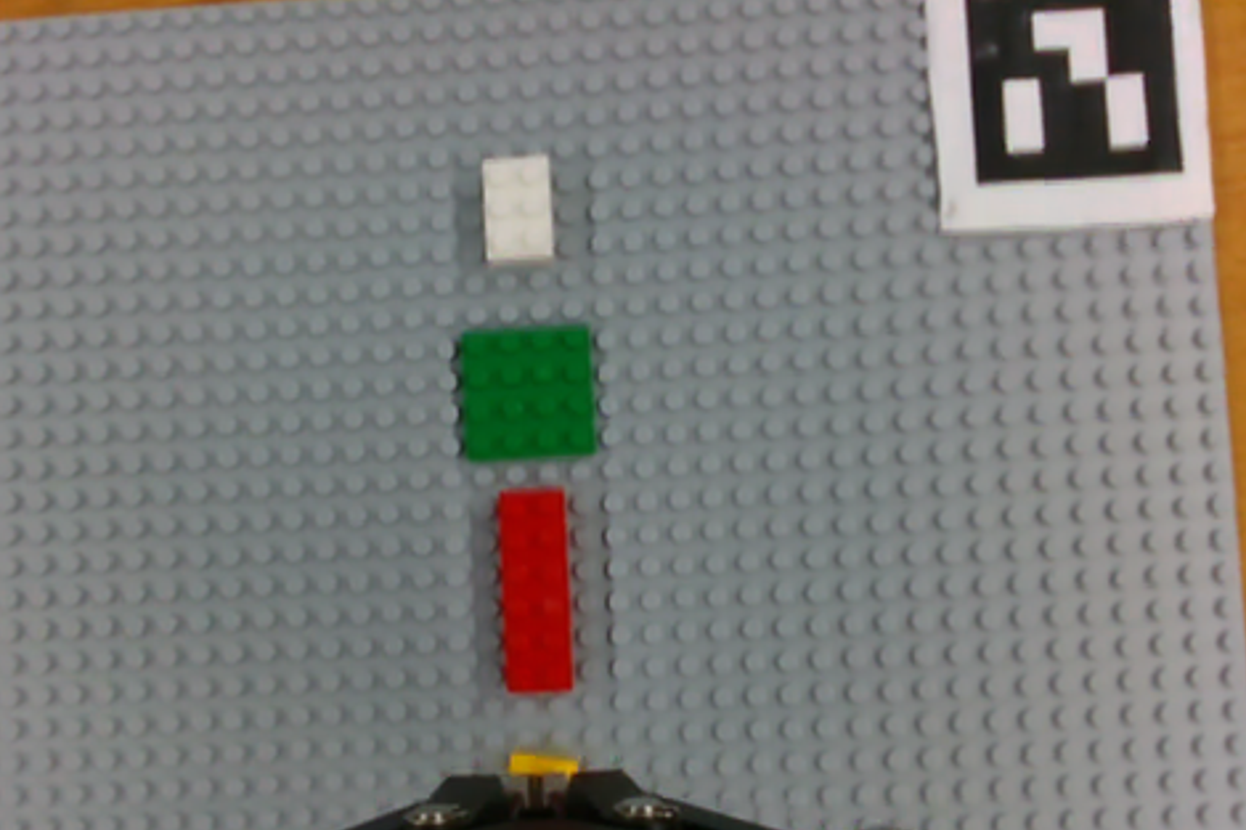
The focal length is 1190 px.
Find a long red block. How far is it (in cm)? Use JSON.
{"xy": [531, 507], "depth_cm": 28.5}
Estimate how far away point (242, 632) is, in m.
0.295
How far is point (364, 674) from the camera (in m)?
0.291
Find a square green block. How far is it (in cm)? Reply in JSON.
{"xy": [526, 367], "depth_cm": 29.1}
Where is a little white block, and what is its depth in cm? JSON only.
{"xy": [515, 176], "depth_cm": 28.9}
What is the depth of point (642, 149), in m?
0.297
